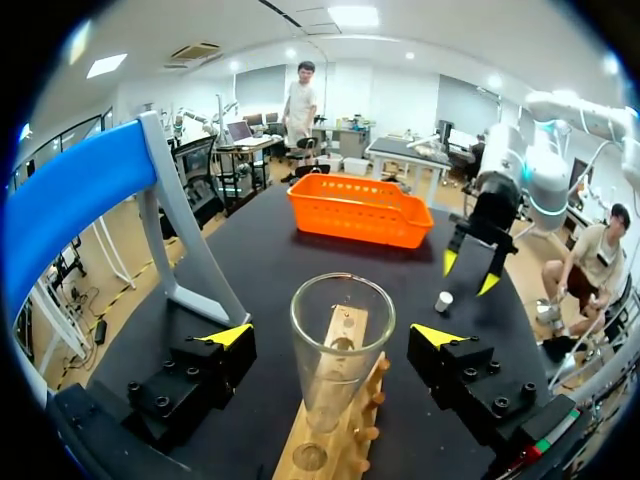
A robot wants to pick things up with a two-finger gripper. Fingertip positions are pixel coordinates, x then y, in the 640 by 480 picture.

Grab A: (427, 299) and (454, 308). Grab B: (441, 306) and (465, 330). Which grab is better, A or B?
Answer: A

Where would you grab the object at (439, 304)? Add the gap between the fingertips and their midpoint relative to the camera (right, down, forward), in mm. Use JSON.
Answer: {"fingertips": [[430, 299], [451, 312]], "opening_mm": 43, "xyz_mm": [172, 87, 291]}

